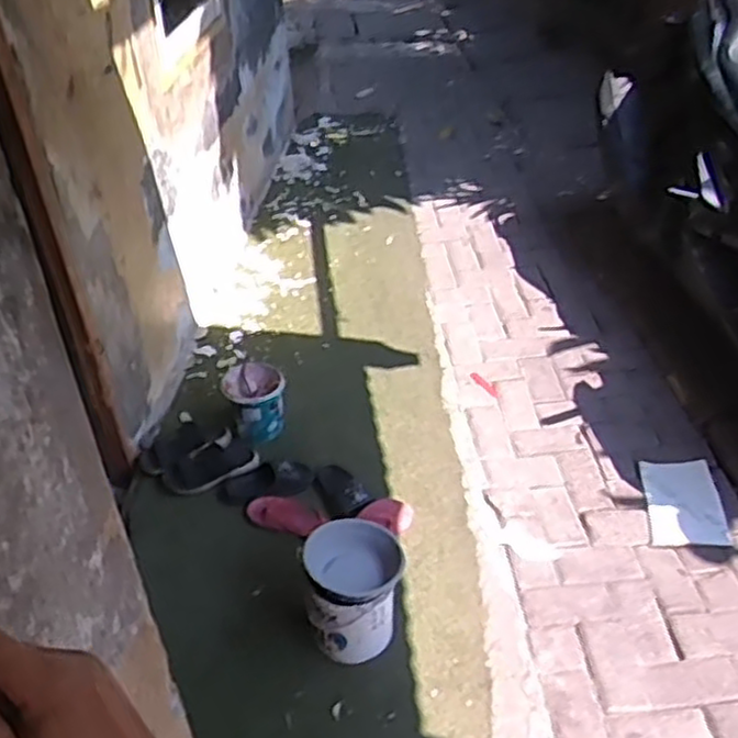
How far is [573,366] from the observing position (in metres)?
2.731

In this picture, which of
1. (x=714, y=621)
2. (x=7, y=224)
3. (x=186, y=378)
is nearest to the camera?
(x=7, y=224)

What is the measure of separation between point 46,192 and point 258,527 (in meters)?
0.944

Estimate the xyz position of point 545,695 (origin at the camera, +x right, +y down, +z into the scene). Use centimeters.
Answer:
(38.6, 71.6, 172.6)

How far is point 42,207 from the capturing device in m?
1.753

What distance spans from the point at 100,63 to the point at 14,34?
471 mm

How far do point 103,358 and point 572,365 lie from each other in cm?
155.7

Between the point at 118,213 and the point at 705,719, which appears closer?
the point at 705,719

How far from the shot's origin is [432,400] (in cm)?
251.4

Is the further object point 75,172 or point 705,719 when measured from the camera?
point 75,172

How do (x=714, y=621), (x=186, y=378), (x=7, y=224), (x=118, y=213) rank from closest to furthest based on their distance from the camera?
(x=7, y=224) → (x=714, y=621) → (x=118, y=213) → (x=186, y=378)

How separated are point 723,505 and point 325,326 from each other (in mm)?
1413

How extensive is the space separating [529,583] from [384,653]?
1.387 feet

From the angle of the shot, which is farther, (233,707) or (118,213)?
(118,213)

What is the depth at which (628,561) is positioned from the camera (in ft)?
6.570

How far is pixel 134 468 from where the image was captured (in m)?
2.172

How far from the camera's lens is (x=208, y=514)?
80.78 inches

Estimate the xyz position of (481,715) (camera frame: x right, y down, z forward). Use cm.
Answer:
(23.5, 72.4, 164.6)

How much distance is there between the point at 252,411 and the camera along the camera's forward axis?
220.7 centimetres

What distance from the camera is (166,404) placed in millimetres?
2444

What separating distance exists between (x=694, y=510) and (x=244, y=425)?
126.0 cm

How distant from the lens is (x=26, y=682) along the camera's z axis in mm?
379

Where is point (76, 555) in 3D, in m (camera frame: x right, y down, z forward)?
(-0.288, 0.183, 0.776)
